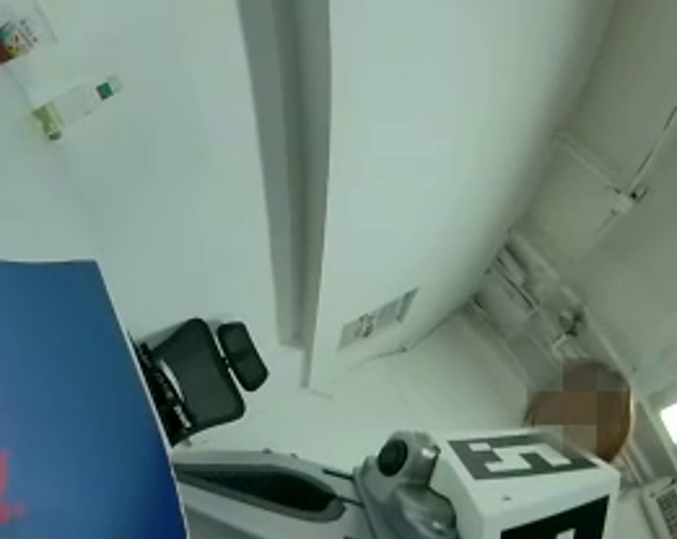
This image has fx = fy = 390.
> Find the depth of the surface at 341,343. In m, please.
2.552 m
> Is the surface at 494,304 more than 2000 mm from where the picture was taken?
yes
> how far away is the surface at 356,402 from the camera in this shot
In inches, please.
118.5 in
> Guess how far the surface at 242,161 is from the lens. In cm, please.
124.9 cm
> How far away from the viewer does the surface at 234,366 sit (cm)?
174.8 cm
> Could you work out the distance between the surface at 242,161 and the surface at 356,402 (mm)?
2262 mm
